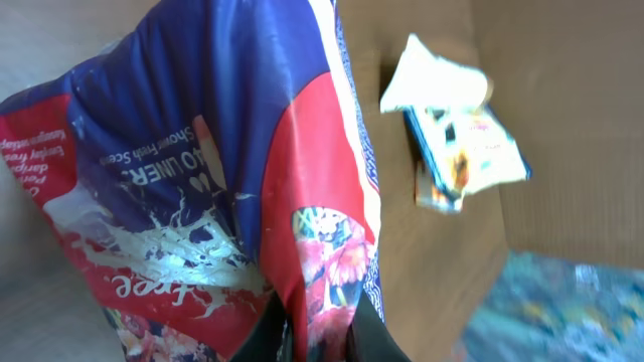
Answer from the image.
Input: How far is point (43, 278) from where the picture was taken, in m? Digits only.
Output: 0.172
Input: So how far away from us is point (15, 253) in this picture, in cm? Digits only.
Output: 16.5
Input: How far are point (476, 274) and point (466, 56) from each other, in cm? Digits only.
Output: 37.8
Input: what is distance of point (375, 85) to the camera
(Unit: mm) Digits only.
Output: 384
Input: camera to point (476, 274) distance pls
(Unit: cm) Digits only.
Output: 56.3
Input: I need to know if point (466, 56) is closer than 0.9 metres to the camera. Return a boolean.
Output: True
